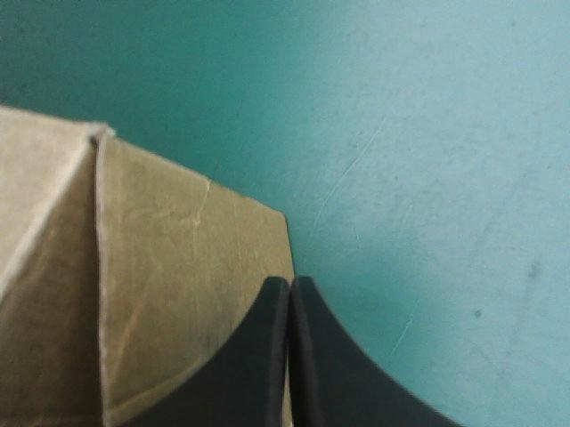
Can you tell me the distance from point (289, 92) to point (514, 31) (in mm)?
136

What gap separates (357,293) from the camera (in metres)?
0.256

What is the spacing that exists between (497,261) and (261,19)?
209mm

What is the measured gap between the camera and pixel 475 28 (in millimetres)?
265

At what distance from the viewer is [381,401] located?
6.6cm

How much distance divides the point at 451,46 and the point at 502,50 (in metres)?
0.028

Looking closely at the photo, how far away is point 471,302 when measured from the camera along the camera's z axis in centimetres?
24.3

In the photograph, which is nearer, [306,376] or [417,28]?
[306,376]

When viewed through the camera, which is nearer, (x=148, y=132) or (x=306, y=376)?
(x=306, y=376)

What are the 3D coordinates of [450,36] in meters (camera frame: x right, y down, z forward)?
(0.100, -0.094, 0.267)

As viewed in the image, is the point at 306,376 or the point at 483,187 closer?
the point at 306,376

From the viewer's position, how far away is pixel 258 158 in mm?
280

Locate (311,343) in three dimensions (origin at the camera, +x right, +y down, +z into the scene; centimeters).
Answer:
(0.5, 2.9, 8.5)

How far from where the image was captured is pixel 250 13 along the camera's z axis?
295mm

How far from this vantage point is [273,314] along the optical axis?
9.6 cm

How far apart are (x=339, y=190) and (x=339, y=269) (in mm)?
47

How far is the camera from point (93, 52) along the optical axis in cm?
31.5
